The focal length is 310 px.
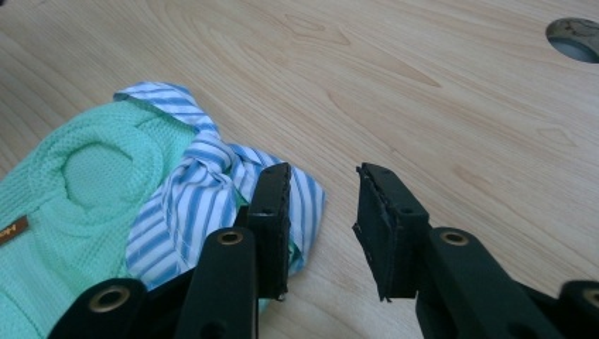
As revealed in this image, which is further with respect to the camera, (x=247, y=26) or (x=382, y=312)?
(x=247, y=26)

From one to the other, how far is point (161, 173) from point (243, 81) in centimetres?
8.8

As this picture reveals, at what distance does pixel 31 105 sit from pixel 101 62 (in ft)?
0.18

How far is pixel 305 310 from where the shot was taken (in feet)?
0.46

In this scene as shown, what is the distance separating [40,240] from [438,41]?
27.8cm

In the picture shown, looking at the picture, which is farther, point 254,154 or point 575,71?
point 575,71

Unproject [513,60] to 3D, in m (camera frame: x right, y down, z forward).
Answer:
(0.149, -0.076, 0.212)

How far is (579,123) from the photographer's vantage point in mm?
183

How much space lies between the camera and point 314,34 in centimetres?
23.3

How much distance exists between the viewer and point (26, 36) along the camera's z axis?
0.812 ft

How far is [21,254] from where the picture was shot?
0.15 meters

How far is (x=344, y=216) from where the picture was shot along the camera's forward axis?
162mm

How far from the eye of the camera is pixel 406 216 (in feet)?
0.23

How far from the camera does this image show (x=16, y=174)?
0.17 meters

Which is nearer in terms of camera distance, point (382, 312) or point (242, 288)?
point (242, 288)

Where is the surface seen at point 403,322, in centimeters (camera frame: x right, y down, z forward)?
(4.7, 6.9, 13.7)

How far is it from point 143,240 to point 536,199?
198 millimetres

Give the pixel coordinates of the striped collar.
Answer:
[212,185]
